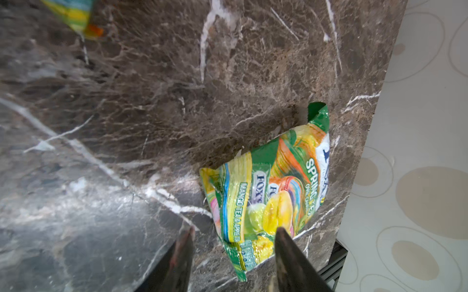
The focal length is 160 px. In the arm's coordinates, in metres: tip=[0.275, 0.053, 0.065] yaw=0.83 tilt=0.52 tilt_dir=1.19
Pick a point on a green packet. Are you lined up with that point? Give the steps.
Green packet: at (265, 191)
Where the gripper would land: (208, 200)
Gap right in the picture ≈ 0.044 m
Gap up in the picture ≈ 0.004 m
Picture right, in the arm's axes = (cos(yaw), sin(yaw)) = (cos(0.83), sin(0.83)) = (0.675, 0.738)
Picture up, in the arm's axes = (-sin(yaw), cos(yaw)) = (-0.738, 0.675)
Move = gap right × picture right + gap up × picture up = 0.044 × (0.675, 0.738) + 0.004 × (-0.738, 0.675) = (0.027, 0.035) m
Goal = tip + move = (0.275, 0.053) + (0.027, 0.035) = (0.302, 0.088) m
Length of the move = √(0.027² + 0.035²) = 0.044 m
Lined up (within 0.02 m)? 0.044 ≥ 0.02, so no
